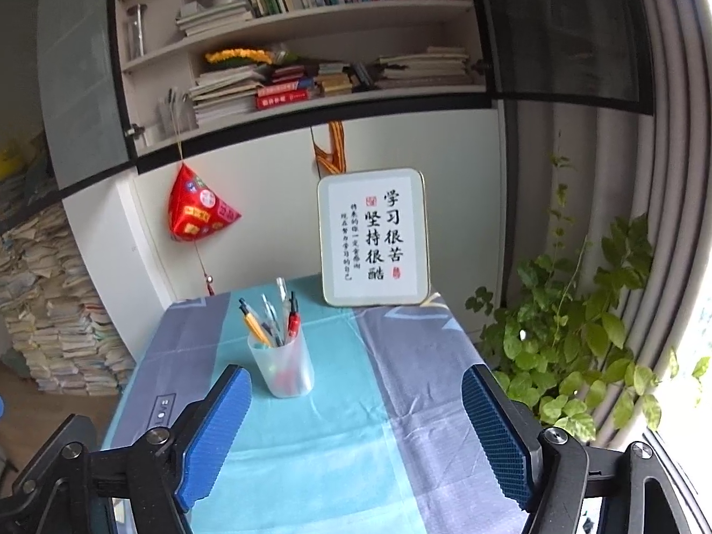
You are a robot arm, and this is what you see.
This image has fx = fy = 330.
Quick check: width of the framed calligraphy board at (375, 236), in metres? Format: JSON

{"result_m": 0.191}

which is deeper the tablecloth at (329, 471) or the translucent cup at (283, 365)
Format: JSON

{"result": "translucent cup"}

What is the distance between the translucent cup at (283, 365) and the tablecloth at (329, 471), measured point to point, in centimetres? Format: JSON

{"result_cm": 14.2}

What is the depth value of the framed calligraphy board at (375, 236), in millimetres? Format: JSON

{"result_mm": 576}

